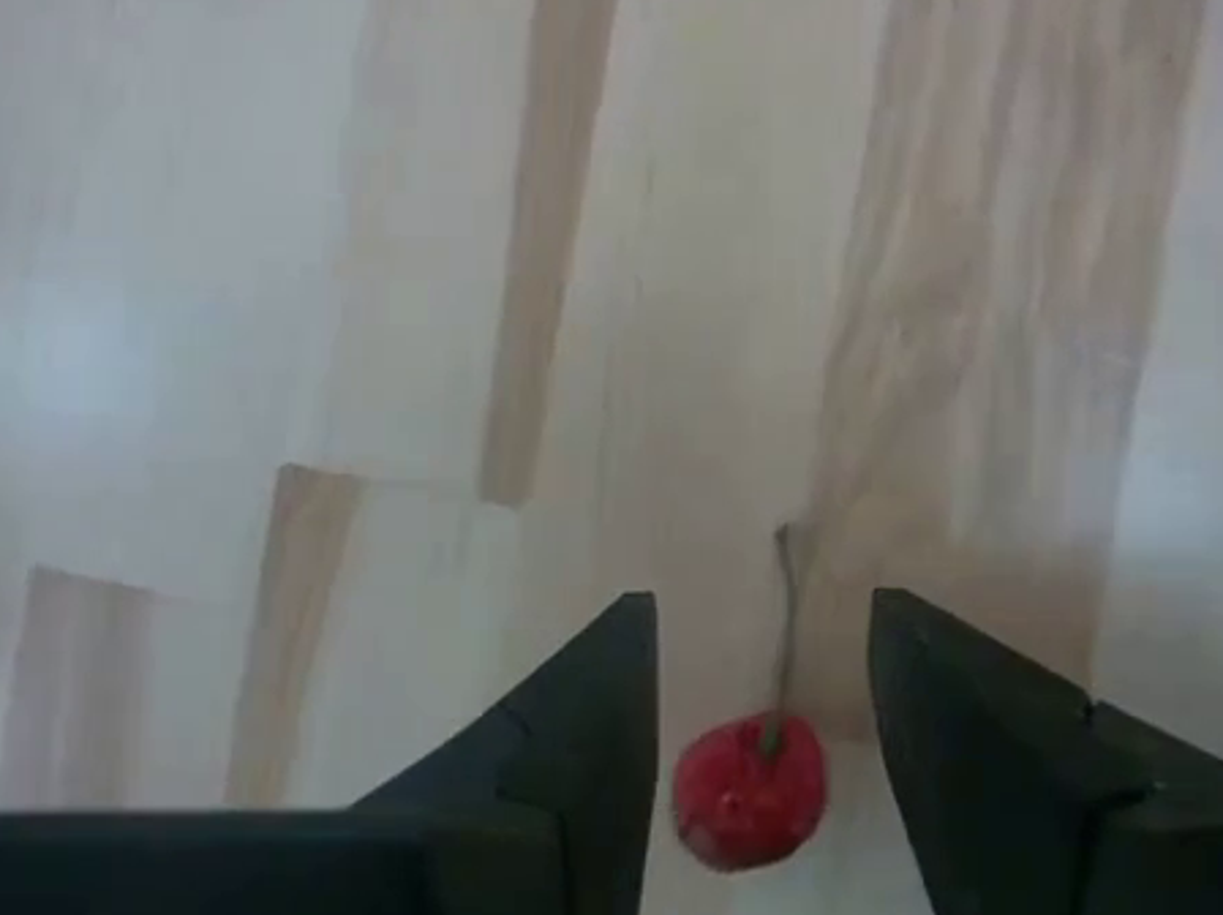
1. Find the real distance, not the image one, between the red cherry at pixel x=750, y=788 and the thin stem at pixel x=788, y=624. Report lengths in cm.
2.7cm
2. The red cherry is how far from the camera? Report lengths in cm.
11.6cm
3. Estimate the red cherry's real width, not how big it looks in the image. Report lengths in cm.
2.1cm
